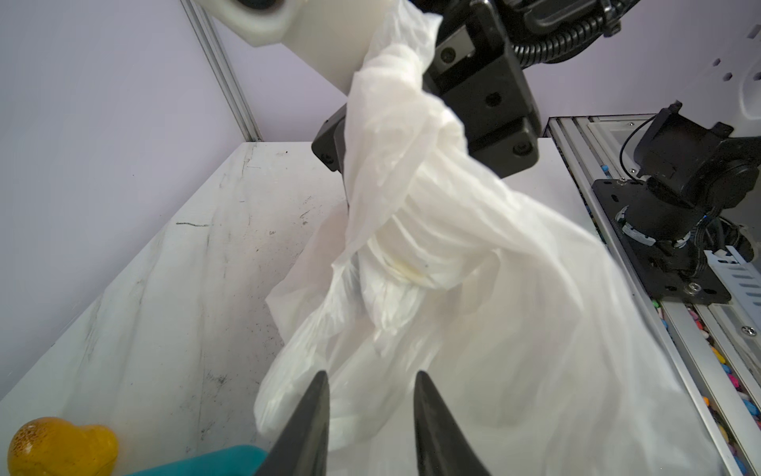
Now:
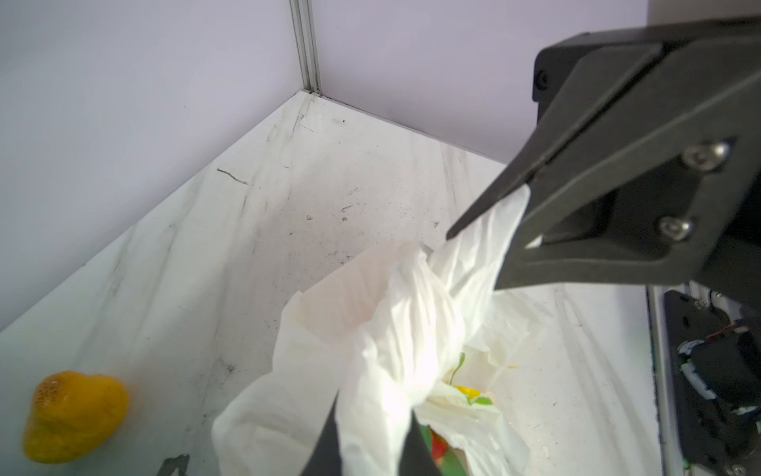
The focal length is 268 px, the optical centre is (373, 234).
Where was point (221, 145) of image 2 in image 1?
[177, 204]
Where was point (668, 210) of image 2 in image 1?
moved
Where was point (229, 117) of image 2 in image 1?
[179, 177]
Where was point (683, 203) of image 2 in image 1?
moved
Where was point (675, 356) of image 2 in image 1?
[616, 225]
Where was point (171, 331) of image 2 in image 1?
[154, 369]
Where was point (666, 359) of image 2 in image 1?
[611, 231]
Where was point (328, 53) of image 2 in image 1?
[259, 104]
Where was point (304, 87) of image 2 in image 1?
[246, 140]
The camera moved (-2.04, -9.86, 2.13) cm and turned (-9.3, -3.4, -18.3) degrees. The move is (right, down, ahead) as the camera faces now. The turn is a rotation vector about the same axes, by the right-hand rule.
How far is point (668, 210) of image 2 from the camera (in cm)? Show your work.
Match in image 1: it moved, so can't triangulate
Depth by eye ≈ 7.6 cm
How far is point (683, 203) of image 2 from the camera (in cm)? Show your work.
Match in image 1: it moved, so can't triangulate
Depth by eye ≈ 7.2 cm
